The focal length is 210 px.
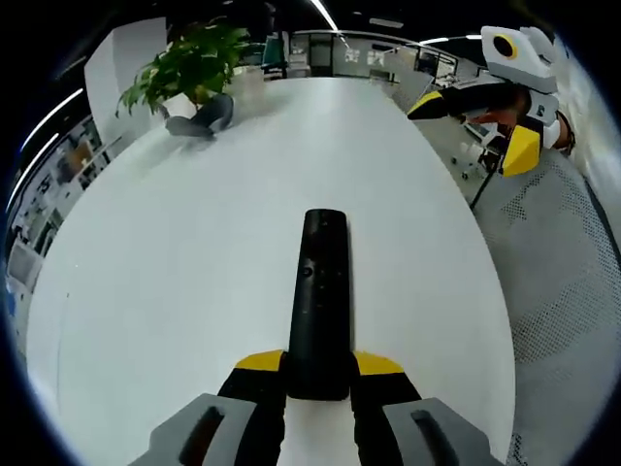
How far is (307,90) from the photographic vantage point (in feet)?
2.01

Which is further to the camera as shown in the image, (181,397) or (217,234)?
(217,234)

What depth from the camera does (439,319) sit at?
0.454ft

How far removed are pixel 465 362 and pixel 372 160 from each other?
270 millimetres

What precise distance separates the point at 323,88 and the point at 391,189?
2.328 feet

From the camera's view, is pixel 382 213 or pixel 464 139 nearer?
pixel 382 213

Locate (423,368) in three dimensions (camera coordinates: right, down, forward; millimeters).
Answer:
(74, 87, 117)

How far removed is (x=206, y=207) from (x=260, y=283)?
13.1 centimetres

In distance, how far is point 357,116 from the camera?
396 millimetres

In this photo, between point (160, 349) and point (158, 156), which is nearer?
point (160, 349)

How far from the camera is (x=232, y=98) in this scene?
35.8 cm

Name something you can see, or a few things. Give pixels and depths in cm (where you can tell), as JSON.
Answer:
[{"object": "dark headset", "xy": [199, 118]}, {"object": "long black remote control", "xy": [318, 301], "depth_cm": 12.3}, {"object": "mesh chair", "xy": [568, 291]}, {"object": "white table", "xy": [195, 243], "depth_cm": 18.4}, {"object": "potted plant", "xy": [189, 68]}]

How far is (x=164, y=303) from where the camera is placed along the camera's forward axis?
14.4cm

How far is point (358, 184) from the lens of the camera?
0.23 meters

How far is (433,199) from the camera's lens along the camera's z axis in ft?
0.73

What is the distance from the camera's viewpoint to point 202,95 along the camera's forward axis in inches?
12.95

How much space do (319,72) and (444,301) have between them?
17.635 ft

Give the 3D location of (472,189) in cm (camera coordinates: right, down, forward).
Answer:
(155.9, -61.2, 163.3)
